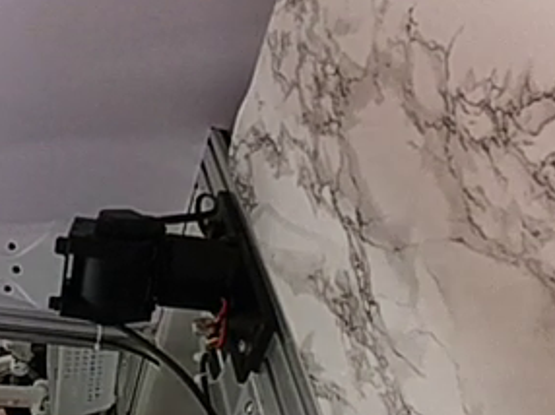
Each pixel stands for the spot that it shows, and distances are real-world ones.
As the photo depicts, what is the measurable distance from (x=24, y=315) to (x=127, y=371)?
0.285 metres

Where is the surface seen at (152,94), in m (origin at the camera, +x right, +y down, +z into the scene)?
(-0.128, -0.119, 0.682)

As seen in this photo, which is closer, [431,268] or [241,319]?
[431,268]

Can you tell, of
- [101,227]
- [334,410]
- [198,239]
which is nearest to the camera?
[334,410]

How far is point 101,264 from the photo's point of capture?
1.603ft

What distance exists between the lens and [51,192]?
28.13 inches

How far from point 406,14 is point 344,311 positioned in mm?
174

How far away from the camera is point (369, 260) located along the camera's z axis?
1.206 feet

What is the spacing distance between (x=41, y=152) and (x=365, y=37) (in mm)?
412

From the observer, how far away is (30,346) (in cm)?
128.0

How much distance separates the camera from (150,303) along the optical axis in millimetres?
524

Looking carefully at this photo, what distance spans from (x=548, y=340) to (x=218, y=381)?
393mm

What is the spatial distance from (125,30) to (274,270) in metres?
0.303

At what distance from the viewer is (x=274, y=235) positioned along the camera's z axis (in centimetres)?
51.2

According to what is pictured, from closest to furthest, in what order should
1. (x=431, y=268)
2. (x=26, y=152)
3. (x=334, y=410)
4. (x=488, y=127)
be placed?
(x=488, y=127)
(x=431, y=268)
(x=334, y=410)
(x=26, y=152)

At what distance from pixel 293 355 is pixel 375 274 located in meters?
0.112

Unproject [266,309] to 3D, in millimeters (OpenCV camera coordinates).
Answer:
(-8, 75, 488)

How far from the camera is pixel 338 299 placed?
1.299 ft

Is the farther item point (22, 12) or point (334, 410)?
point (22, 12)

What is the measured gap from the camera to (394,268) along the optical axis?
343mm

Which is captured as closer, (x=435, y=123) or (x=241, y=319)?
(x=435, y=123)

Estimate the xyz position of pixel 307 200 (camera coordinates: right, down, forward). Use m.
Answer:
(0.021, -0.005, 0.463)

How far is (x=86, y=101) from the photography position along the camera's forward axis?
26.33 inches
